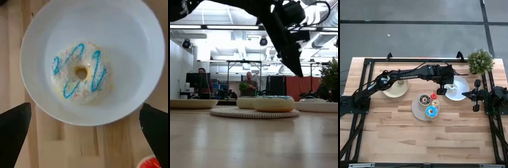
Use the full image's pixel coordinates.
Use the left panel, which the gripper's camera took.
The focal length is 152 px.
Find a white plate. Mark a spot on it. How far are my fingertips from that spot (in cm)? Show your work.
Where the fingertips would meet: at (88, 112), depth ≈ 11.0 cm
White plate: at (147, 70), depth ≈ 18.4 cm
Ahead = object depth - fingertip depth = 18.4 - 11.0 = 7.4 cm
Right of the fingertips ≈ 8.0 cm
Down from the fingertips ≈ -3.8 cm
Straight-line distance = √(ahead² + right² + down²) = √(7.4² + 8.0² + (-3.8)²) = 11.5 cm
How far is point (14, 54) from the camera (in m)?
0.25
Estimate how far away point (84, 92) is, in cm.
18.6
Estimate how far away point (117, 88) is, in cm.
19.6
